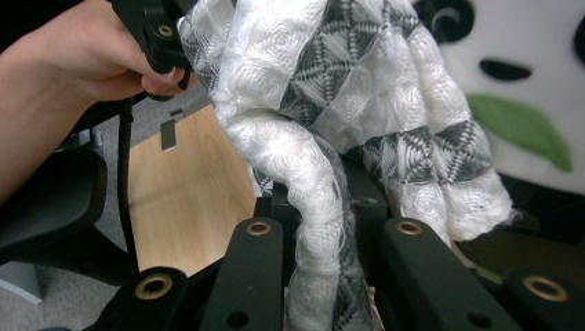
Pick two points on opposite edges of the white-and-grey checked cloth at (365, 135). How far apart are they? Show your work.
Actual span ≈ 5.9 cm
Endpoints: (259, 174), (466, 100)
Apparent span = √((466 - 259)² + (174 - 100)²) = 220 px
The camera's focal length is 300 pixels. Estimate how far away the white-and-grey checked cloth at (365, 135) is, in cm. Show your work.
Distance from the camera = focal length × actual span / apparent span = 300 × 5.9 / 220 = 8.0 cm
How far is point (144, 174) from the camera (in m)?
0.386
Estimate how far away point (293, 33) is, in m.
0.069
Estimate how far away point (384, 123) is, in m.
0.080
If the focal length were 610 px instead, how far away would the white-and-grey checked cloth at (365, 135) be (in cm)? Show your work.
Distance from the camera = focal length × actual span / apparent span = 610 × 5.9 / 220 = 16.4 cm
